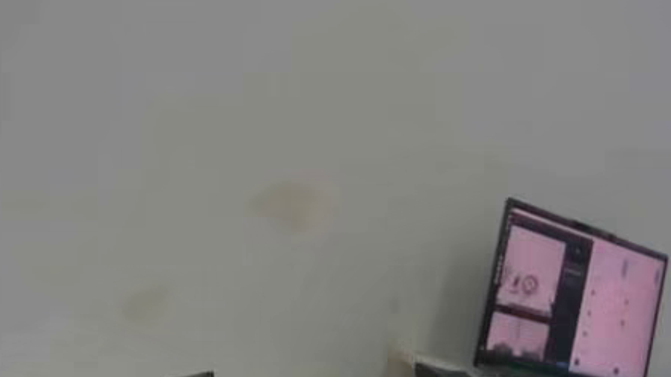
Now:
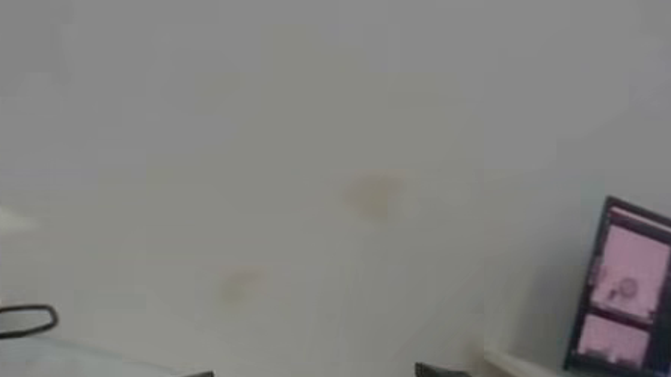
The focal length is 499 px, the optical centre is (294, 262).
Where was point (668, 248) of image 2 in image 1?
[563, 245]
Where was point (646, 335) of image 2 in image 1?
[546, 328]
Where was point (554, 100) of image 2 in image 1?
[455, 106]
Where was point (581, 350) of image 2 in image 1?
[489, 346]
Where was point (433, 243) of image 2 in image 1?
[346, 249]
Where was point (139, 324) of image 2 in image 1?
[39, 349]
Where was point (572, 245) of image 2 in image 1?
[478, 245]
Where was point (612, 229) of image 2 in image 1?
[513, 230]
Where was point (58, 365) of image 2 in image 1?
out of view
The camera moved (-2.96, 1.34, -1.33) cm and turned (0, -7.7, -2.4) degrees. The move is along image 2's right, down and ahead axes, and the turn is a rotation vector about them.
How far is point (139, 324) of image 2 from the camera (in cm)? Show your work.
In image 1: (39, 349)
Lens distortion: small
Corrected for the turn = (39, 349) rotated by (0, 7.7, 2.4) degrees = (115, 335)
Shift in x = 115 − 139 = -24 px
Pixels from centre = 115 − 294 = -179 px
Depth = (focal length × move right − pixels from centre × move ahead) ÷ shift = (499 × (-2.96) − (-179) × (-1.33)) ÷ (-24) = (-1477.04 − 238.07) ÷ (-24) = -1715.11 ÷ (-24) = 71.5 cm
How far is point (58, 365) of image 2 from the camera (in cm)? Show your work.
In image 1: out of view, so can't triangulate
Depth ≈ 60.6 cm
